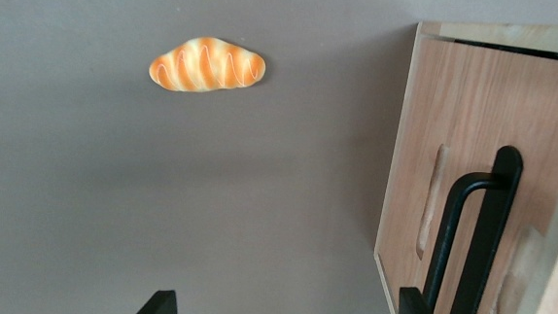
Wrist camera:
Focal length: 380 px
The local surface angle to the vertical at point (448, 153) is 1 degree.
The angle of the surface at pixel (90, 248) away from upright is 90 degrees.
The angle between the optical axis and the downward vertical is 20 degrees.
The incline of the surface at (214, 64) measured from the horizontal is 11 degrees.
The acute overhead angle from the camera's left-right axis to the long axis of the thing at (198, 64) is 1 degree.
